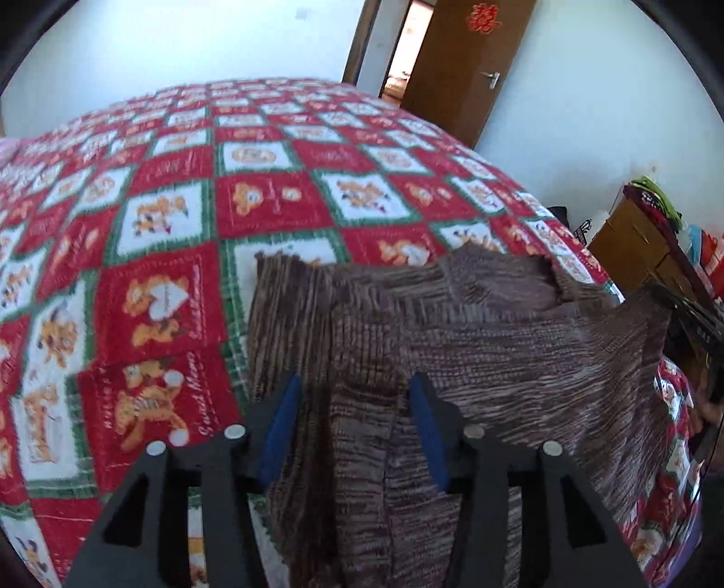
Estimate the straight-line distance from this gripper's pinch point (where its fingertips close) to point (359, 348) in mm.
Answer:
17

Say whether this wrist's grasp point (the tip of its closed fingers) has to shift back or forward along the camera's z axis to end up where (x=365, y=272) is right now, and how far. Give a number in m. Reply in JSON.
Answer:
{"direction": "forward", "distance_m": 0.057}

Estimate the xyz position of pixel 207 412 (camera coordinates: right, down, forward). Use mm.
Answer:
(-70, 50, 113)

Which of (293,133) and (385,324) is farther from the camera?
(293,133)

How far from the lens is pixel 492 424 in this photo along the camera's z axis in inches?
5.21

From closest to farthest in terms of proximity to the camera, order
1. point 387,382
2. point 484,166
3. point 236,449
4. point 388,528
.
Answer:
point 236,449 → point 388,528 → point 387,382 → point 484,166

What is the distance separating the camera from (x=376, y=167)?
0.316 m

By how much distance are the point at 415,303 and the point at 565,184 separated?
6.521ft

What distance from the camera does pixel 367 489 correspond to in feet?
0.315

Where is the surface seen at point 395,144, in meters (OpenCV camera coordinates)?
(0.069, -0.271, 0.398)

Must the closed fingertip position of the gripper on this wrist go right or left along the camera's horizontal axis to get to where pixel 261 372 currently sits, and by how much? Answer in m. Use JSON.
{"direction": "left", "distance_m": 0.044}

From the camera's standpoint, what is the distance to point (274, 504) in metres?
0.087

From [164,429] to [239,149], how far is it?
30.0 cm

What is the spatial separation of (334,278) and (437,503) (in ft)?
0.447

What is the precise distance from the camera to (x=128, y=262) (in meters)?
0.148

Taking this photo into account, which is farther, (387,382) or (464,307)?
(464,307)

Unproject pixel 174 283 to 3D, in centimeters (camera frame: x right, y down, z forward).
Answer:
(-11.5, -1.6, 15.1)

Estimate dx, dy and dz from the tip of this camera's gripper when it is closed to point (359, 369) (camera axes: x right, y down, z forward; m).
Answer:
(0.003, -0.005, 0.000)

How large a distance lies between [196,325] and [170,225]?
10.0 centimetres

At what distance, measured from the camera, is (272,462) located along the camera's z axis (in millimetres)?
70

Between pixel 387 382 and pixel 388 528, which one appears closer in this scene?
pixel 388 528

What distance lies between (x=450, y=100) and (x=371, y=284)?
8.113ft

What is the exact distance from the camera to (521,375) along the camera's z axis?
15.9cm

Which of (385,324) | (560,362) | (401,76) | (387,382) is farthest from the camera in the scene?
(401,76)

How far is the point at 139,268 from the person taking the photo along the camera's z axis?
148mm

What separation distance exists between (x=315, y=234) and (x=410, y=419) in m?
0.153

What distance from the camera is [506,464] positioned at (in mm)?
57
